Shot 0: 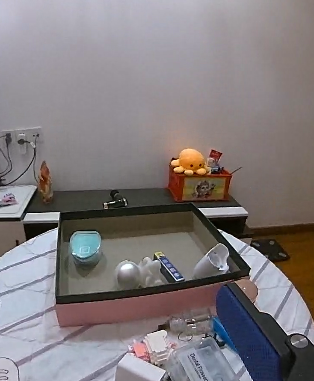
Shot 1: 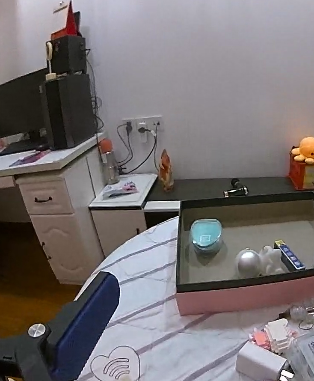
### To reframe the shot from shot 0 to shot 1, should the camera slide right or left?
Left

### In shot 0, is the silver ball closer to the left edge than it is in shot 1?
Yes

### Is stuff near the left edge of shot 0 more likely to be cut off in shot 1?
No

